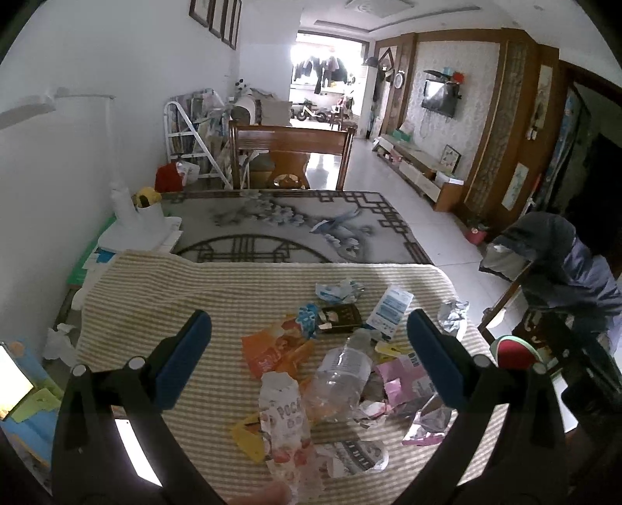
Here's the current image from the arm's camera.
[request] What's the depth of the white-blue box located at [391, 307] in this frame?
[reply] The depth is 37.6 centimetres.
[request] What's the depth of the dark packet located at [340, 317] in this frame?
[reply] The depth is 37.0 centimetres.
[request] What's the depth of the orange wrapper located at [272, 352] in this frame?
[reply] The depth is 29.7 centimetres.
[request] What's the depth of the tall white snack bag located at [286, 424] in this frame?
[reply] The depth is 17.9 centimetres.
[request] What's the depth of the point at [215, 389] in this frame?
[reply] The depth is 27.1 centimetres.
